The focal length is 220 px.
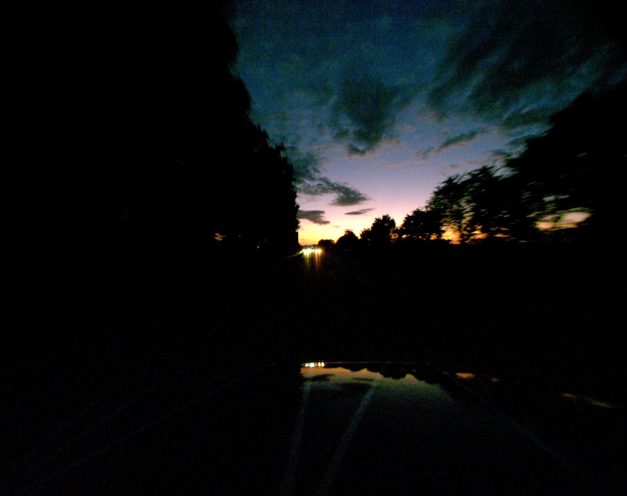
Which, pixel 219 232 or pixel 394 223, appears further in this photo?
pixel 394 223

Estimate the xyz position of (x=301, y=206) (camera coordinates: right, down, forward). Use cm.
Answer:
(-237, -771, 3870)

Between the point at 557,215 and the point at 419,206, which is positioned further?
the point at 419,206

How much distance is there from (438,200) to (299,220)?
19.6 metres

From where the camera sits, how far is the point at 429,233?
39437 mm

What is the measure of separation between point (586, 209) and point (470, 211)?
950 centimetres

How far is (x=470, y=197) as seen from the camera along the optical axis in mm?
28260

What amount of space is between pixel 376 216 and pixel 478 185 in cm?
3627

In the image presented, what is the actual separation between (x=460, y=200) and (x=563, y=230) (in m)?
12.3

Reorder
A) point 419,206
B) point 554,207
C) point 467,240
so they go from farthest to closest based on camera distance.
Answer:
point 419,206 > point 467,240 > point 554,207

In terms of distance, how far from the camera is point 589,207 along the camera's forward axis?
18893 mm

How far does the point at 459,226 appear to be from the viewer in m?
27.7

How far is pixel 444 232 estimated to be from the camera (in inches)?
1479

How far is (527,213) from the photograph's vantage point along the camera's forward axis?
22.6 metres

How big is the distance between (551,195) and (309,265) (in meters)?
20.7

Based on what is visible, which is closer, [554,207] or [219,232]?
[219,232]

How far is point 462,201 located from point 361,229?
4615cm

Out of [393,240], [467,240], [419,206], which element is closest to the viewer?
[467,240]

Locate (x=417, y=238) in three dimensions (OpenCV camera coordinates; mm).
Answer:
(22538, -2554, 48427)

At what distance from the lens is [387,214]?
212 ft

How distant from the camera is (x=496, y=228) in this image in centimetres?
2910

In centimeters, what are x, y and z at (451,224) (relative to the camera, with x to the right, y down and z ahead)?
(2027, -387, 3266)

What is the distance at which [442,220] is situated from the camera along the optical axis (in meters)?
32.3
